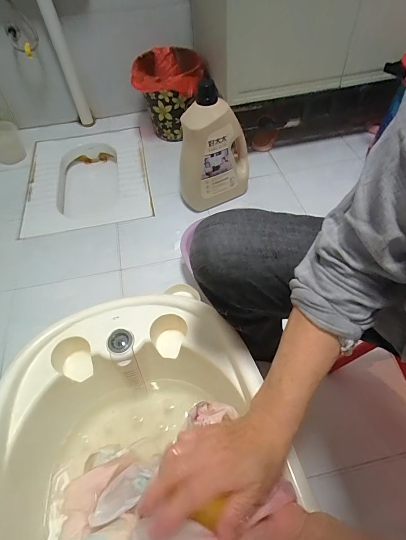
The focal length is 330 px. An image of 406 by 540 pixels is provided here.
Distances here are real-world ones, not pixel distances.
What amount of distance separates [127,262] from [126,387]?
42.3 centimetres

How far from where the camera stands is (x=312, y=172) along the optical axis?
1.257 metres

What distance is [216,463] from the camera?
30.3cm

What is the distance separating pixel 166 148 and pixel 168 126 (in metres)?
0.120

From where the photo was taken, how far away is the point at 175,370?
26.79 inches

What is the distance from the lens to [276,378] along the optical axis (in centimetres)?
34.8

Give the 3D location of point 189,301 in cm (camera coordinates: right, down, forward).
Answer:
(-2.6, 5.9, 63.0)

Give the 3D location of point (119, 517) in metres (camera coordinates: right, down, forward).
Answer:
(-0.136, 0.405, 0.545)

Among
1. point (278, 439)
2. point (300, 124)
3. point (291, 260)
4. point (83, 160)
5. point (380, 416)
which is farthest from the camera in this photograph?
point (83, 160)

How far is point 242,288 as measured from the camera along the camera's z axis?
0.406m

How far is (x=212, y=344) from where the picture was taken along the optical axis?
56.5 centimetres

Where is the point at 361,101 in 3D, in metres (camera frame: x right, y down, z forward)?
(0.536, -0.571, 1.128)

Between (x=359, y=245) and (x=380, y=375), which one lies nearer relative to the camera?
(x=359, y=245)

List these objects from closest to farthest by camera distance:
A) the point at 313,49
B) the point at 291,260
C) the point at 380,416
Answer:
the point at 291,260 < the point at 380,416 < the point at 313,49

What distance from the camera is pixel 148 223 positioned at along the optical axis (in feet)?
3.564

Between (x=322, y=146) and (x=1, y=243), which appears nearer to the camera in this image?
(x=1, y=243)

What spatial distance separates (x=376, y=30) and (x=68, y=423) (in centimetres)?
125.2

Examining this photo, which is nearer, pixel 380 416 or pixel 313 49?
pixel 380 416

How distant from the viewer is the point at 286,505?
29.3 cm

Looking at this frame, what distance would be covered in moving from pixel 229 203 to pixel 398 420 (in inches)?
29.63

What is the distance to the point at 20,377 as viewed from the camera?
0.545 metres

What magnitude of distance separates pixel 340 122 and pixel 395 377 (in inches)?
35.42

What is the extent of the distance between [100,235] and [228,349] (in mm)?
679
